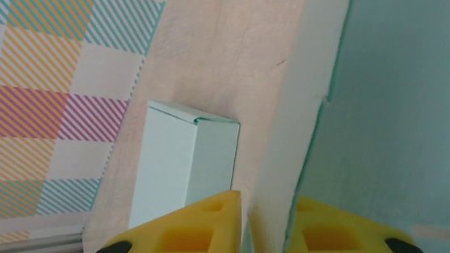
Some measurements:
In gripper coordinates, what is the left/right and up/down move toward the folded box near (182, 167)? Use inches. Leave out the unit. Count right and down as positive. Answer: (-2.2, +3.6)
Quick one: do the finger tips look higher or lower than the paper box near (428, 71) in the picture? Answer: lower
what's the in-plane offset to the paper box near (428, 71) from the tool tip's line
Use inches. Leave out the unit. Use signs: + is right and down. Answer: (+3.3, -0.5)
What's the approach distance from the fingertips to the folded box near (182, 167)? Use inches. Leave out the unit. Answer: 5.0
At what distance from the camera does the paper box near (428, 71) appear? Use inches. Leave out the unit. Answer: 6.0
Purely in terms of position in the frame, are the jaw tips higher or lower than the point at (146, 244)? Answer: higher
